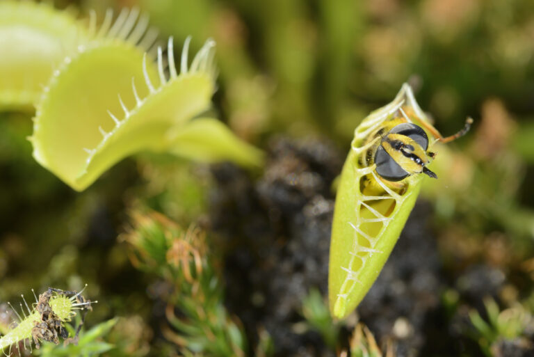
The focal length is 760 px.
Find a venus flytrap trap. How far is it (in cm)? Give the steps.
Pixel: (378, 195)
Edges: (334, 316), (411, 92)
Span in pixels = sqrt((411 - 334)**2 + (316 - 92)**2) = 237 px
Real span ~ 1.6 cm
Depth = focal length * real span / span in pixels = 760 * 1.6 / 237 = 5.1 cm
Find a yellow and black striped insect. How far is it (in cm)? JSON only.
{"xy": [402, 151], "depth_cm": 4.9}
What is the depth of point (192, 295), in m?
0.064
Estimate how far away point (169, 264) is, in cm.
6.4
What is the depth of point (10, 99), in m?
0.068
